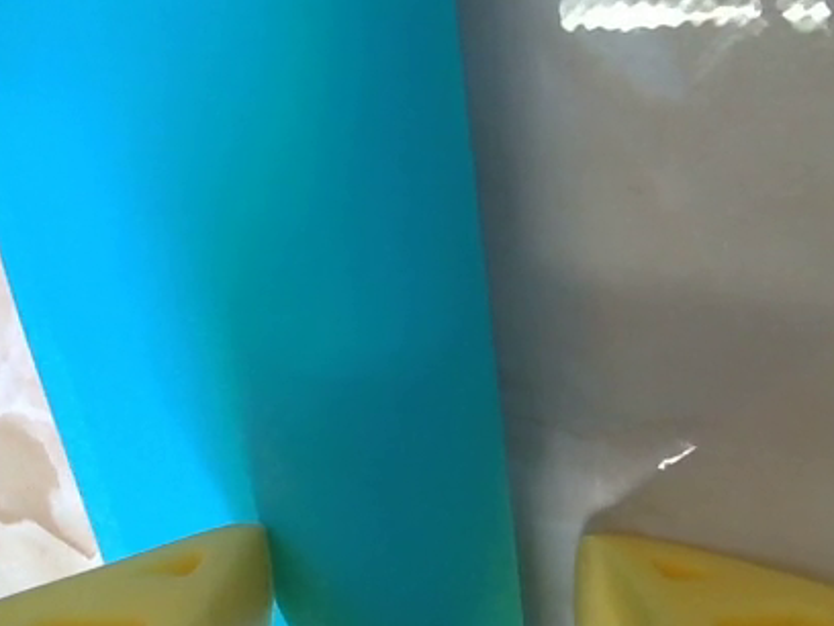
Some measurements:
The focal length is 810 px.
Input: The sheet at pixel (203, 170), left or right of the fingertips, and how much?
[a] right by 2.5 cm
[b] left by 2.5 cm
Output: b
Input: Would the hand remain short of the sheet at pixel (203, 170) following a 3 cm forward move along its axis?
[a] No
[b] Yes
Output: a
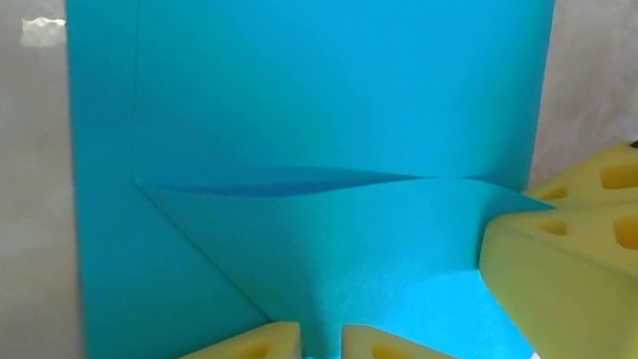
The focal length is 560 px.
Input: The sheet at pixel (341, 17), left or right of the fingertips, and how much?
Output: Right by 0.3 cm
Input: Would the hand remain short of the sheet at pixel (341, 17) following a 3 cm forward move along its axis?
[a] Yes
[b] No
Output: b
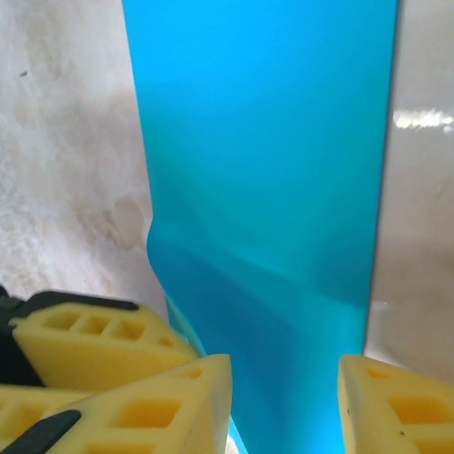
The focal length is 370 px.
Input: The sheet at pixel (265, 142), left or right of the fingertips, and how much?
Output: Left by 0.6 cm
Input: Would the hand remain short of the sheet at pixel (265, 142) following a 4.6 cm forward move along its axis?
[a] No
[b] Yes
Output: a
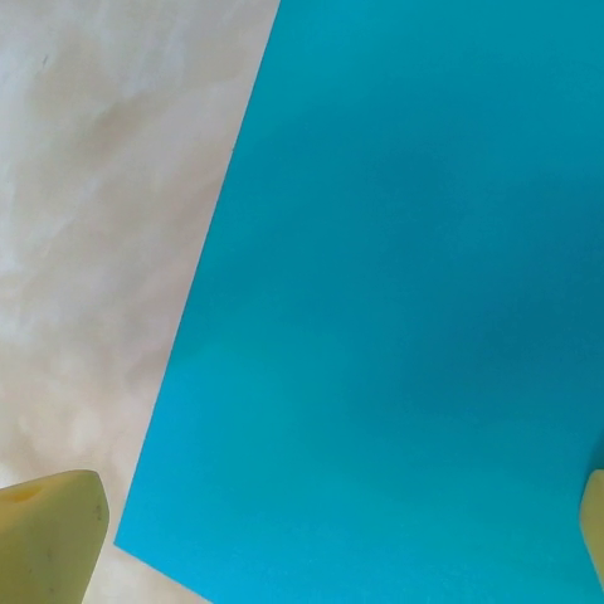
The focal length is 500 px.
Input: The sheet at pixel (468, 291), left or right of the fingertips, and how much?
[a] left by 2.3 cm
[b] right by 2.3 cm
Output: b
